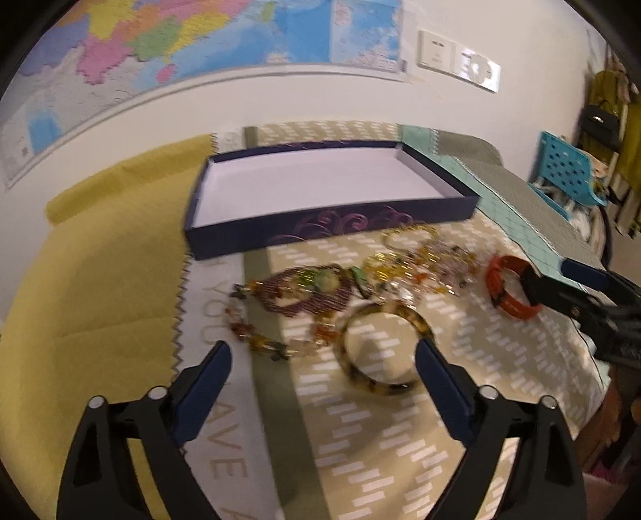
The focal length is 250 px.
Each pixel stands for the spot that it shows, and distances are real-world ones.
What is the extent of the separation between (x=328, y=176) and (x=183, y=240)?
18.8 cm

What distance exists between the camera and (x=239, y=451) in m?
0.097

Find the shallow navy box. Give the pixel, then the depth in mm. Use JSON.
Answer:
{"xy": [321, 192], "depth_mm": 263}

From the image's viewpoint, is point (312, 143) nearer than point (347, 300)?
No

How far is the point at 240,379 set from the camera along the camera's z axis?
126mm

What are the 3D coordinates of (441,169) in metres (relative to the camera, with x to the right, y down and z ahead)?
(0.158, -0.141, 0.276)

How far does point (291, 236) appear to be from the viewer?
0.650 feet

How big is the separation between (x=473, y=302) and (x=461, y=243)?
75 mm

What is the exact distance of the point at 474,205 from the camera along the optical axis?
227mm

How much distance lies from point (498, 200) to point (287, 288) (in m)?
0.350

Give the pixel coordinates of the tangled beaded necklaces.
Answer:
(321, 296)

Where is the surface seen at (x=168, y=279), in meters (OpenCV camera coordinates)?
(-0.126, 0.003, 0.173)

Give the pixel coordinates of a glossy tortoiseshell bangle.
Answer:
[383, 348]

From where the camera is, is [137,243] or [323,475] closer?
[323,475]

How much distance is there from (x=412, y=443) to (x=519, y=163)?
0.880m

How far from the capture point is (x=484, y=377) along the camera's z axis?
125 millimetres

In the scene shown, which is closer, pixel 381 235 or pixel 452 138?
pixel 381 235

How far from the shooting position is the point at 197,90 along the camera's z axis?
27.7cm

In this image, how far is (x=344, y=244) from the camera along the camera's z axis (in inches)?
8.15

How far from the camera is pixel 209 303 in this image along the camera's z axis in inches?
6.34
